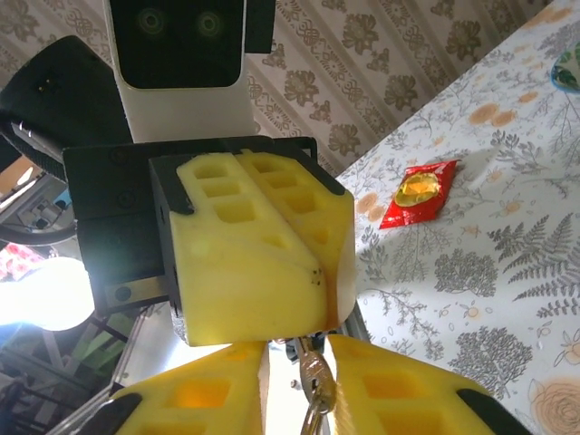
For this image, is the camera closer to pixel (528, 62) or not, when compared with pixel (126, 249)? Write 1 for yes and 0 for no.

0

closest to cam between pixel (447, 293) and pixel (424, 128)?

Of pixel (447, 293) and pixel (424, 128), the shallower in depth is pixel (447, 293).

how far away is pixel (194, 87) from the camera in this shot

From where the picture was taken, pixel (194, 87) is about 127 millimetres away.

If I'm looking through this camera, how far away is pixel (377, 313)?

The depth of pixel (377, 313) is 389 millimetres.

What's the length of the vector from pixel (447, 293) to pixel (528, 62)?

Straight-line distance, pixel (447, 293) to pixel (528, 62): 377 millimetres.

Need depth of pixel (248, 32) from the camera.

Seen from the camera, pixel (248, 32) lies at a depth of 129 millimetres.

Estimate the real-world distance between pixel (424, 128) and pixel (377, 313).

The estimated distance from pixel (377, 313) to pixel (424, 128) is 335 millimetres.

